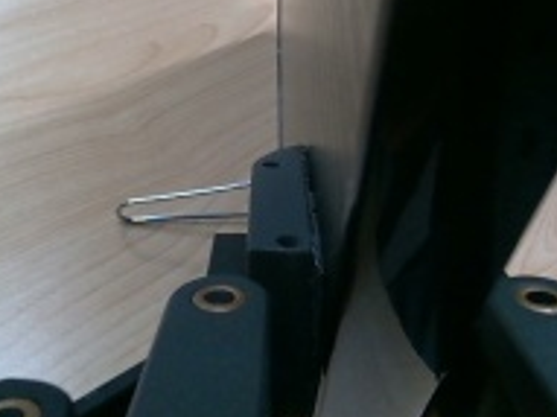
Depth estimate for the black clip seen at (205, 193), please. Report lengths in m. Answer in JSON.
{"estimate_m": 0.301}
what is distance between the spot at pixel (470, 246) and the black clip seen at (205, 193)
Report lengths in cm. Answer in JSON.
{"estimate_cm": 24.5}
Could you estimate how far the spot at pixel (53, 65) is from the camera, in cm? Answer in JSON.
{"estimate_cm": 31.6}
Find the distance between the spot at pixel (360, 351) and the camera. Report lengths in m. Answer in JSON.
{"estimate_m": 0.077}
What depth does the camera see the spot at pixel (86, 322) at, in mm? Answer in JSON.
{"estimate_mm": 247}
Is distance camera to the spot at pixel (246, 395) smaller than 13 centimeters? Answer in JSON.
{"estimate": true}
